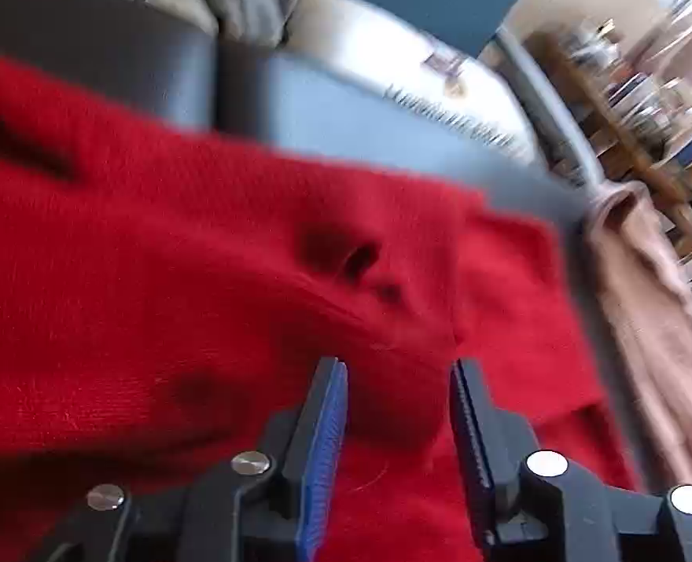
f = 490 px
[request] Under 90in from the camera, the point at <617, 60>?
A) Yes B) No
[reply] A
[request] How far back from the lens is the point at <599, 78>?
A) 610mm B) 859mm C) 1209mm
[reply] C
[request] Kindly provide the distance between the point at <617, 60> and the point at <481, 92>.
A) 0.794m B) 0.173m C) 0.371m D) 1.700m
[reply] A
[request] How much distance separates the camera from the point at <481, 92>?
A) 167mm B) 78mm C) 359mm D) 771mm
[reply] D
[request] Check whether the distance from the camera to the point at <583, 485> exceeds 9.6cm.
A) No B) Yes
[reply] A
